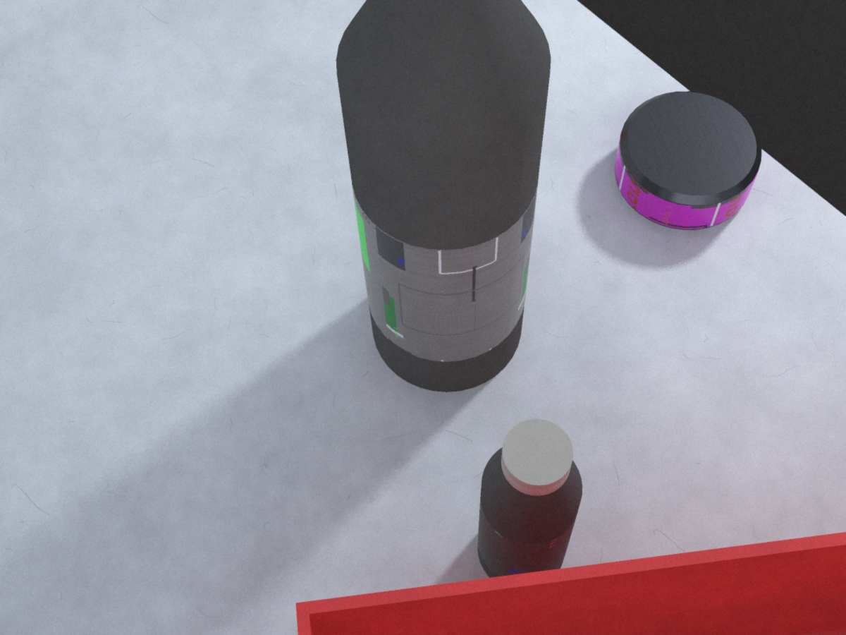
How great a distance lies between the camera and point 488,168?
18.34 inches

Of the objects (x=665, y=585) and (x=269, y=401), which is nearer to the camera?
(x=665, y=585)

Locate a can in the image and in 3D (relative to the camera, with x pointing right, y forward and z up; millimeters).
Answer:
(687, 160), at (157, 680, 94)

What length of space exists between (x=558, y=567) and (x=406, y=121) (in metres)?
0.260

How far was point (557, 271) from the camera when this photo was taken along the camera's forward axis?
687 mm

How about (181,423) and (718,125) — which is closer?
(181,423)

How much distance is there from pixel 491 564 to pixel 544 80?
25.1cm

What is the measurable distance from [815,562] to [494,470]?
139mm

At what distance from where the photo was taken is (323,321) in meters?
0.675

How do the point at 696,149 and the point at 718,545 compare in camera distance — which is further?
the point at 696,149

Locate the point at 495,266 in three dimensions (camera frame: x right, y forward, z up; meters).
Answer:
(0.035, 0.541, 0.024)

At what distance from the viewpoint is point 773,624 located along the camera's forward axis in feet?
1.799

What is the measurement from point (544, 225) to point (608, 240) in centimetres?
4.0

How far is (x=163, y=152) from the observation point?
736 mm

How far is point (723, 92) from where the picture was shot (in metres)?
1.291

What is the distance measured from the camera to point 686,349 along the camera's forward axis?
25.99 inches

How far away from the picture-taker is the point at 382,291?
0.577 m

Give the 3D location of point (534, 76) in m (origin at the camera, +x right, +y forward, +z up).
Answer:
(0.044, 0.451, 0.095)
